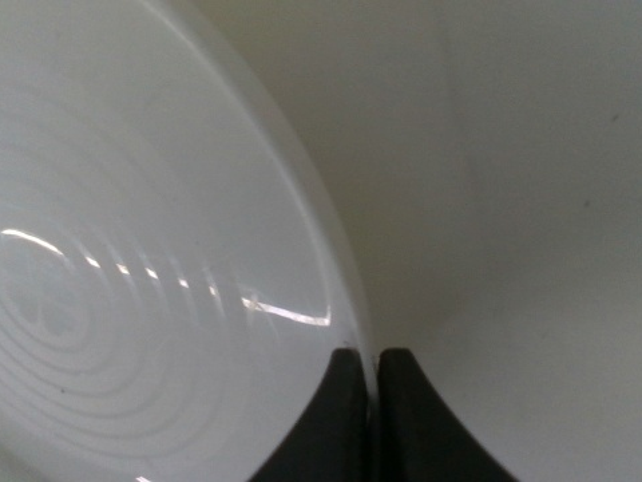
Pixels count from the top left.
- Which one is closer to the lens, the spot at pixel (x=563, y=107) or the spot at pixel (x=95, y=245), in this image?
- the spot at pixel (x=563, y=107)
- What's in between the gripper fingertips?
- The rim of the white round dish is between the fingertips.
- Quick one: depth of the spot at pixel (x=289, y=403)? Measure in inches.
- 5.5 inches
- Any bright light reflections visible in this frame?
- Yes, there are bright glints on the shiny surface at left.
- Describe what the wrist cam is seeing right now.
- A glossy white round dish with concentric rings fills the left side, over a plain pale surface. Two dark gripper fingers come in from the bottom, at the dish's rim. The view is a bit blurry and nothing else distinct is around.
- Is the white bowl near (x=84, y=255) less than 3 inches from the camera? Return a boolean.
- false
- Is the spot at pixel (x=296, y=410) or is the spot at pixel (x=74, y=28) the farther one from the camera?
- the spot at pixel (x=74, y=28)
